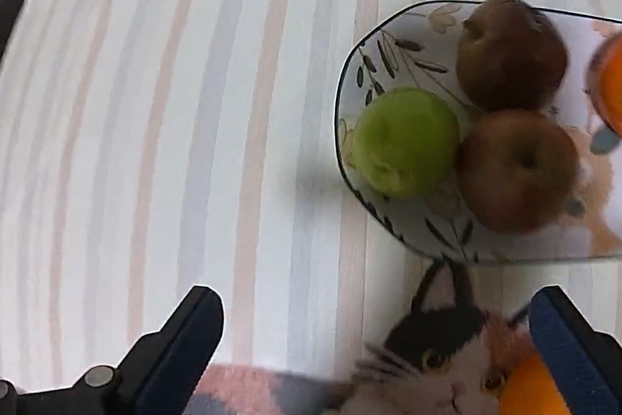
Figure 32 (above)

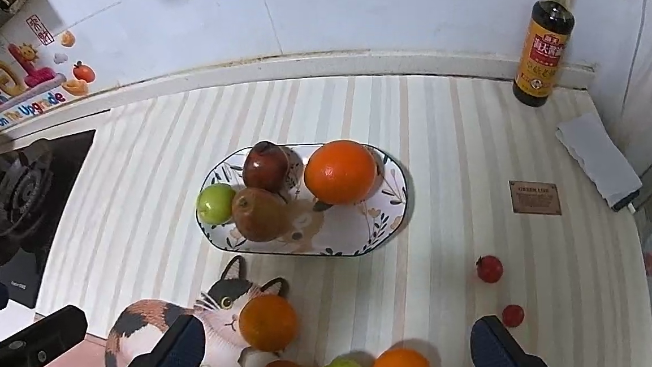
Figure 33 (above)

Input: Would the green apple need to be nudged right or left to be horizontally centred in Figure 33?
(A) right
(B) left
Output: (A) right
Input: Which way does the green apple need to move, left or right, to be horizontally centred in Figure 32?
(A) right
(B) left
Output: (B) left
